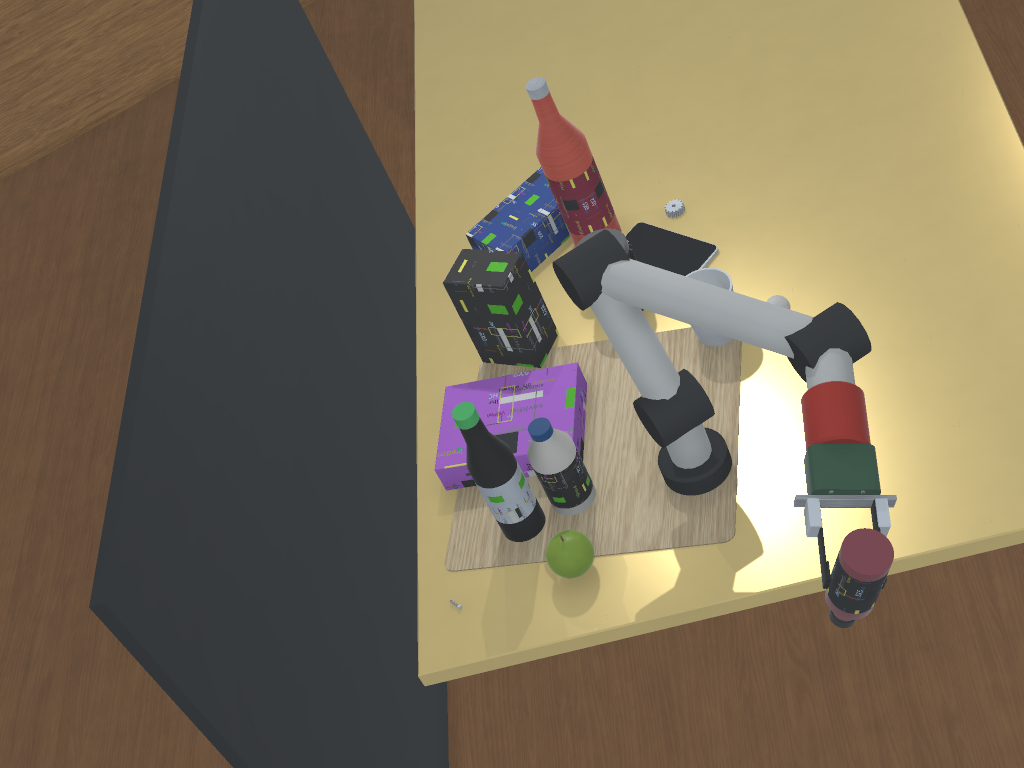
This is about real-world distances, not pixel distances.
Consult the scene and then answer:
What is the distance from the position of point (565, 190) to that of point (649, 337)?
0.463 m

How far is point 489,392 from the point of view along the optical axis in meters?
2.261

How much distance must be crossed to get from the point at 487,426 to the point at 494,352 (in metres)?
0.164

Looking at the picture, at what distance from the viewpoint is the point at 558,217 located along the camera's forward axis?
97.30 inches

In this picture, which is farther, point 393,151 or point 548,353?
point 393,151

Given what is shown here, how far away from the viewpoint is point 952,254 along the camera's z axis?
221.1 cm

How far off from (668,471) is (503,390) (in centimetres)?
29.9

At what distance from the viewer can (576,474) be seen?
2080mm

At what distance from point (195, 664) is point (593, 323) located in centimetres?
74.5

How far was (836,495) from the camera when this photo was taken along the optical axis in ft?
5.739

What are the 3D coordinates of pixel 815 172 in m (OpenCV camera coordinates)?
(0.453, -0.316, 2.416)

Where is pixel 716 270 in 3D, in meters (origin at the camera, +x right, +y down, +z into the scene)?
(0.280, -0.156, 2.218)

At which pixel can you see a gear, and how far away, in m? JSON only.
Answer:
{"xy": [674, 208], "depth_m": 2.449}

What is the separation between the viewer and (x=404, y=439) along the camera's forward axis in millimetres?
3274

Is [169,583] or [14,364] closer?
[169,583]

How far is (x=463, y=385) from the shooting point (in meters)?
2.289

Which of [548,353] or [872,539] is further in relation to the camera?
[548,353]

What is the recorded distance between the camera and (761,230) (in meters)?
2.370
